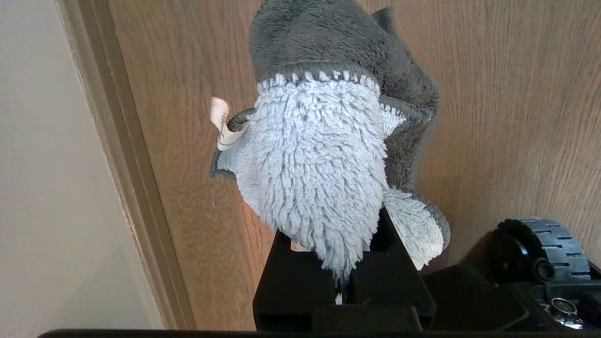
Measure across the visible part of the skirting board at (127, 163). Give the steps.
True span ≈ 5.8 cm
Opposite edges: (110, 169), (149, 156)
Span in pixels = sqrt((149 - 110)^2 + (169 - 156)^2) = 41 px
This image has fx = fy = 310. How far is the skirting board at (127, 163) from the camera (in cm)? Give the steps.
Distance = focal length * true span / span in pixels = 310 * 5.8 / 41 = 43.9 cm
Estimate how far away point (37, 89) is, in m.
0.307
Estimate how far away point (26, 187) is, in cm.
29.9
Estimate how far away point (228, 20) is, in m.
0.386
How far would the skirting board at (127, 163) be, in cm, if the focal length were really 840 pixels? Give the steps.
Distance = focal length * true span / span in pixels = 840 * 5.8 / 41 = 118.8 cm
